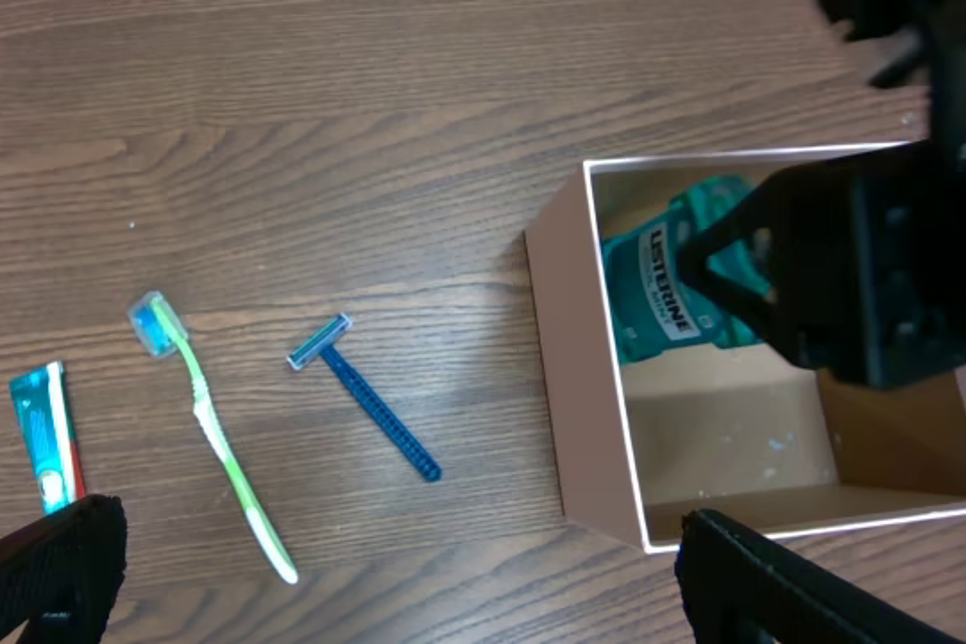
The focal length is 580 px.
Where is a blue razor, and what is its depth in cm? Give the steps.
Position in the image: (319, 346)
Edge pixels: (315, 335), (435, 480)
Span in pixels = sqrt((435 - 315)^2 + (480 - 335)^2) = 188 px
Real span: about 11.2 cm
Depth = focal length * real span / span in pixels = 580 * 11.2 / 188 = 34.6 cm
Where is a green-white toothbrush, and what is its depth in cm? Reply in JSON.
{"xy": [160, 330], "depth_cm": 34.7}
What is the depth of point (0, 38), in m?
0.383
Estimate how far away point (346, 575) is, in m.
0.338
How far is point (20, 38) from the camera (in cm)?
38.4
